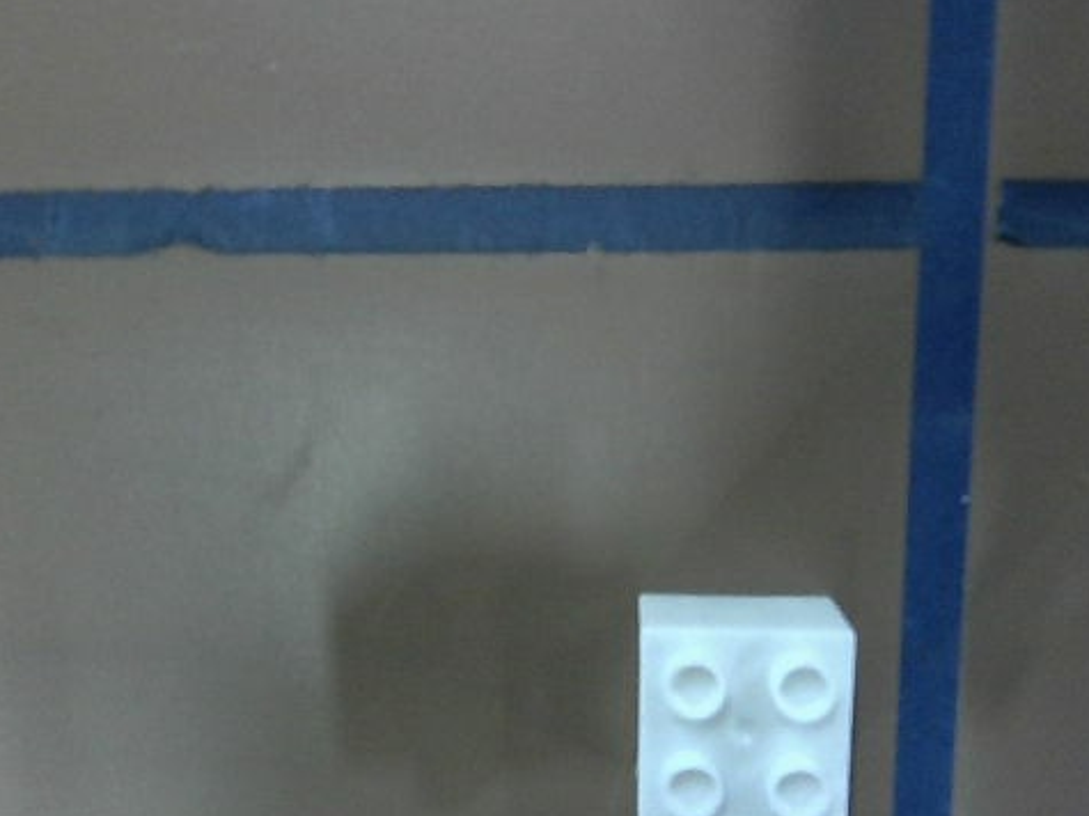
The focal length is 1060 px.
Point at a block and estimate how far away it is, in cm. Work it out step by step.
Position in the image: (743, 677)
Opposite edges: (641, 712), (852, 715)
Size in pixels = √((852 - 641)² + (715 - 712)²) = 211 px
Actual size ≈ 3.1 cm
Depth = focal length × actual size / size in pixels = 1060 × 3.1 / 211 = 15.6 cm
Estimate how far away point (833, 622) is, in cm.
15.7
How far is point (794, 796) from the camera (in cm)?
15.5
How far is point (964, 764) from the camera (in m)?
0.172
